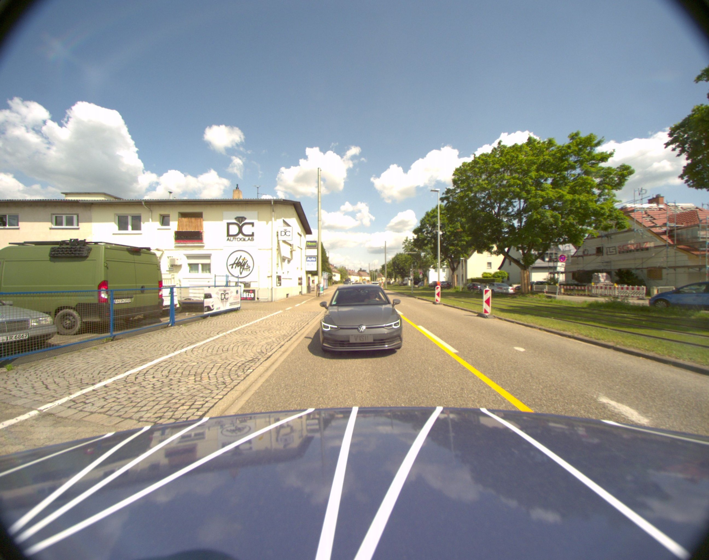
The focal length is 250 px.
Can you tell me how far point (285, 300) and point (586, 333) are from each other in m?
17.6

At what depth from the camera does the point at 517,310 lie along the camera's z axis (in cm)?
1383

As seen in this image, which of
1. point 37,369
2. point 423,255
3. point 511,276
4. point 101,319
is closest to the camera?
point 37,369

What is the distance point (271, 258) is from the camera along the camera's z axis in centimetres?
1791

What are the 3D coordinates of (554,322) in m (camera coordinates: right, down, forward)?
(7.87, 1.56, 9.88)

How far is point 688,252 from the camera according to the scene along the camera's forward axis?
21.9m

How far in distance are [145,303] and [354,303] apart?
5920 mm

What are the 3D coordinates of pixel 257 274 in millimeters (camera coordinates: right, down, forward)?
(-7075, -615, 17888)

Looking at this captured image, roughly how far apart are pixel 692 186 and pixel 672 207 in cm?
2762

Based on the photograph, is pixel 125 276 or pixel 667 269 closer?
pixel 125 276

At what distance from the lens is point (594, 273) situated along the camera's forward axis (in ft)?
94.0

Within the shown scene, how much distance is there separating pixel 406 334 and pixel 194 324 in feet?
25.1

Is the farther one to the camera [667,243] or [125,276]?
[667,243]

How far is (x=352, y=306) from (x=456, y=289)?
2978 cm

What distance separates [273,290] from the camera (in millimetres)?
17807

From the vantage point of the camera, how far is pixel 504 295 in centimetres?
2347

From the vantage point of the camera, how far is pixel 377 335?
476 centimetres

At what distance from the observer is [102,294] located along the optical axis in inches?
265

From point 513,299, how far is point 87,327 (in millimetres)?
25368

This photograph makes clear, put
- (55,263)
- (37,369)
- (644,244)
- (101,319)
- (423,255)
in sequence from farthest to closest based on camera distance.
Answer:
(423,255) → (644,244) → (55,263) → (101,319) → (37,369)

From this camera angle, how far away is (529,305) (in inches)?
658

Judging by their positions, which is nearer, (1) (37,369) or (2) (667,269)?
(1) (37,369)

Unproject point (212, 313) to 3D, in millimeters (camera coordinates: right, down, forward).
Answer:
(-5818, 1241, 10109)
